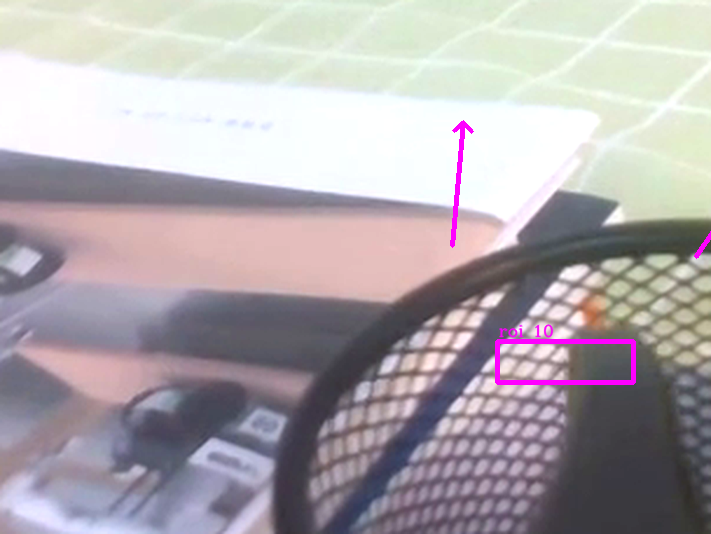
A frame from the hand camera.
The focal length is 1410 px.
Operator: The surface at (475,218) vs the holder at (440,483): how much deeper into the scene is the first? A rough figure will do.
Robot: 78 millimetres.
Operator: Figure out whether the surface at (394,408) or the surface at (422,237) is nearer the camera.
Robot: The surface at (394,408).
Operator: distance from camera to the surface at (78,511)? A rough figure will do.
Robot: 228 millimetres.
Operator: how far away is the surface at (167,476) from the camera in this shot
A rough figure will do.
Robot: 231 millimetres.
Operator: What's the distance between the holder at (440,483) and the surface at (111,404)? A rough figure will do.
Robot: 71 millimetres.
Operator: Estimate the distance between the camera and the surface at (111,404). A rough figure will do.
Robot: 251 millimetres.
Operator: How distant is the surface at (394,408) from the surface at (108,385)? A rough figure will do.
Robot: 71 millimetres.
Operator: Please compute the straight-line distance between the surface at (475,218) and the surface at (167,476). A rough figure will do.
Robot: 88 millimetres.
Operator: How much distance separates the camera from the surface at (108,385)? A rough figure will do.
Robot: 257 millimetres.
